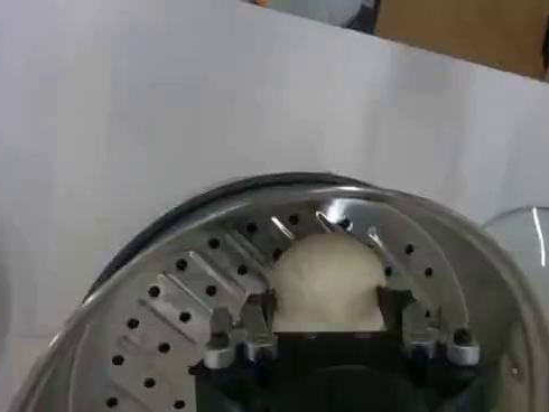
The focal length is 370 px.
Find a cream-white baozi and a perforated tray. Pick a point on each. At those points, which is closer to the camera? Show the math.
Cream-white baozi: at (325, 280), depth ≈ 19.7 cm
Perforated tray: at (175, 303), depth ≈ 22.4 cm
Compare the depths: 19.7 < 22.4
Closer to the camera: cream-white baozi
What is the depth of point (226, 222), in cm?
22.2
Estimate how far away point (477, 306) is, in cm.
26.6
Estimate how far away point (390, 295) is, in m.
0.183
